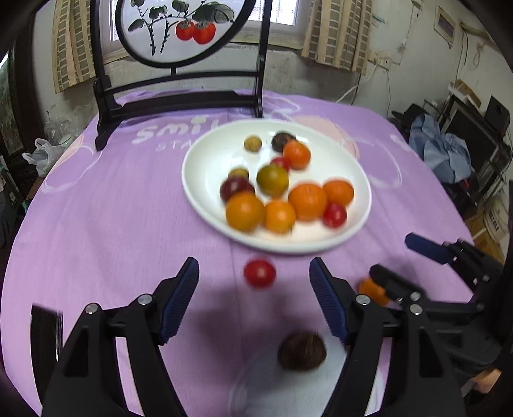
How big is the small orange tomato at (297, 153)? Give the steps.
True size ≈ 4.4 cm
Endpoints: (288, 141), (306, 166)
Size in the image = sqrt((306 - 288)^2 + (166 - 141)^2) = 31 px
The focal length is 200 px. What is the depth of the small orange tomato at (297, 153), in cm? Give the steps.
Depth = focal length * true size / size in the image = 200 * 4.4 / 31 = 28.4 cm
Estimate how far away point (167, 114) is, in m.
0.372
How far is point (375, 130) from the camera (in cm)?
40.4
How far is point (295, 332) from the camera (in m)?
0.155
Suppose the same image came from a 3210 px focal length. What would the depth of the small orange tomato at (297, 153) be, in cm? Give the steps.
Depth = focal length * true size / size in the image = 3210 * 4.4 / 31 = 455.6 cm
